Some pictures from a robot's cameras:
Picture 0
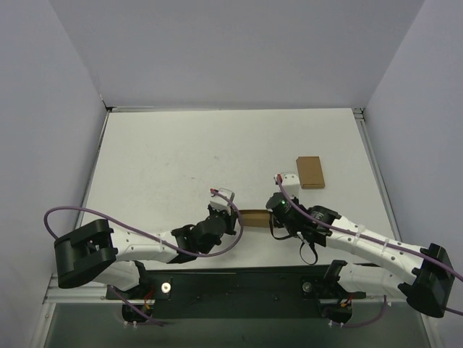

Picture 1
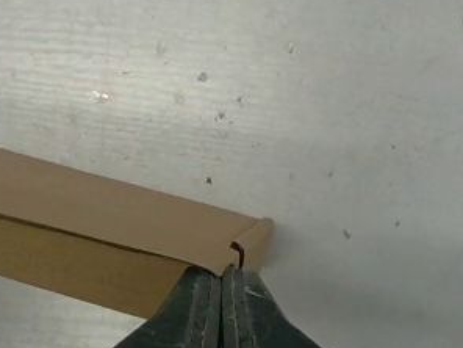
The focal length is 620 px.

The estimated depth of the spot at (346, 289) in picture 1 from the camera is 25 centimeters.
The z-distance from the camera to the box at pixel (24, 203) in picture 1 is 17 centimeters.
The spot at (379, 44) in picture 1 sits 25 centimeters from the camera.
